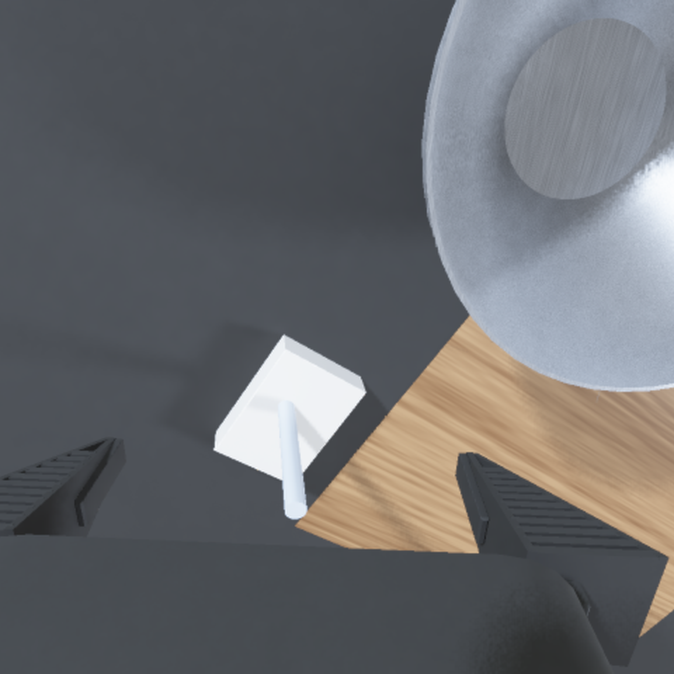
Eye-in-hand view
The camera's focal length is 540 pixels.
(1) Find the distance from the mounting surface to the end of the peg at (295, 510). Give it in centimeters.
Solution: 6
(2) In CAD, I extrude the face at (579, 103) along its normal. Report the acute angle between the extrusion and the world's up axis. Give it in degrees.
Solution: 0
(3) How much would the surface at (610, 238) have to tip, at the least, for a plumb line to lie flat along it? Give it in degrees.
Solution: 46
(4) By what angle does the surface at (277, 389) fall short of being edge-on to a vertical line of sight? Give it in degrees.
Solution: 90
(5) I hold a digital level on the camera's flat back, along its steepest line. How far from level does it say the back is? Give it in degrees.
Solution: 27
